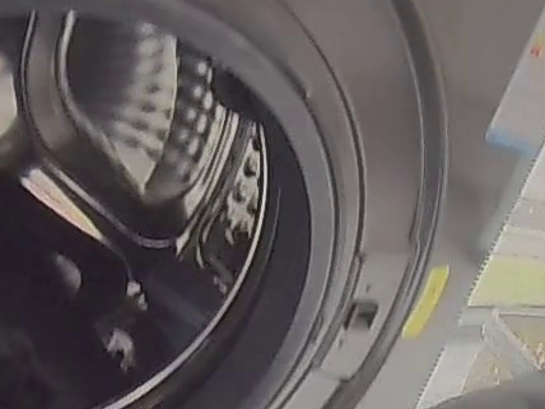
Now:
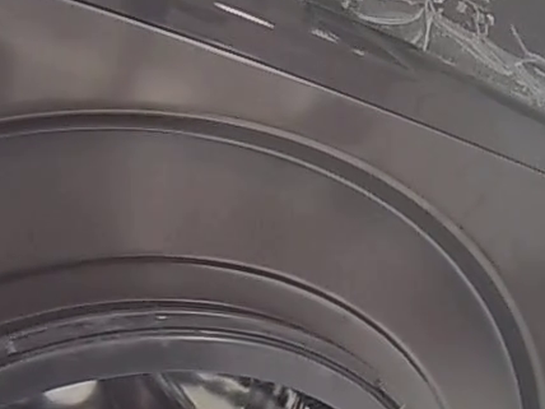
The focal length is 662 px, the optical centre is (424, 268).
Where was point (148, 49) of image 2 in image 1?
out of view
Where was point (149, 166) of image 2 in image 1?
out of view
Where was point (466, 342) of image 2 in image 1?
[376, 47]
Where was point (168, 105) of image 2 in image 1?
out of view
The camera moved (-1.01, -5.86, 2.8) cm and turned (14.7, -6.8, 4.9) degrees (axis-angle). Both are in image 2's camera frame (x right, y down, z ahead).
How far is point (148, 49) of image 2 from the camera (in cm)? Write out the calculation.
In image 1: out of view, so can't triangulate
Depth ~ 18.2 cm
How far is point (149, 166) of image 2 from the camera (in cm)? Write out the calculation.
In image 1: out of view, so can't triangulate
Depth ~ 19.8 cm
